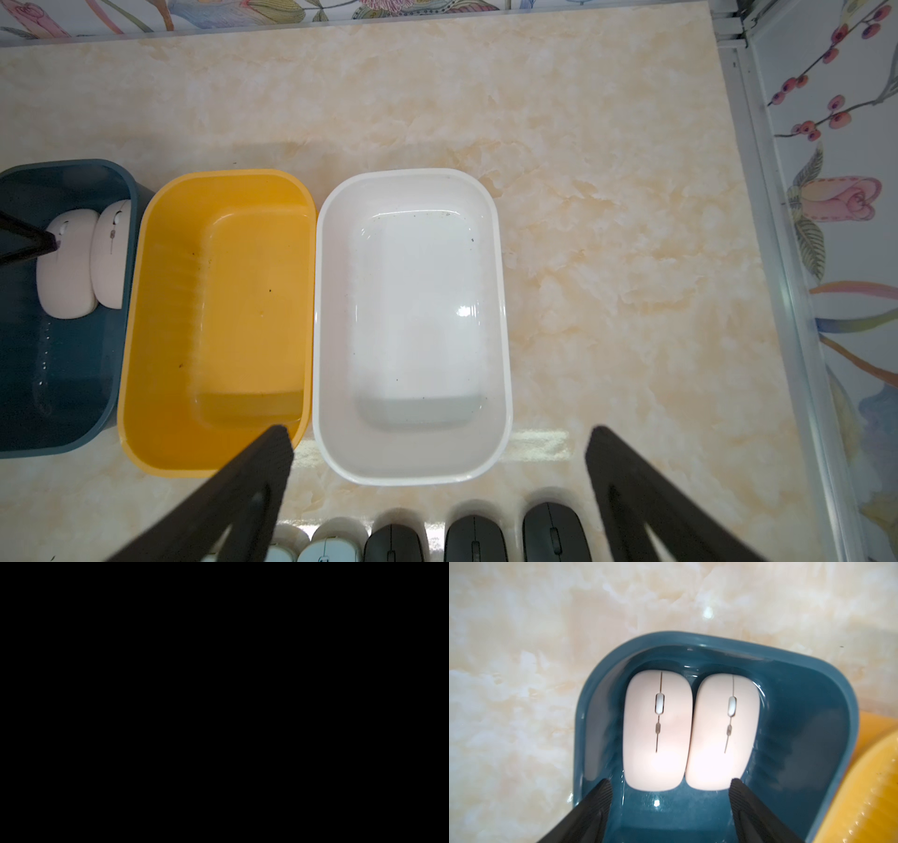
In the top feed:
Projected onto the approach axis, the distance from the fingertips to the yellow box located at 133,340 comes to 15.1 centimeters.
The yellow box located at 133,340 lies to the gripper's left.
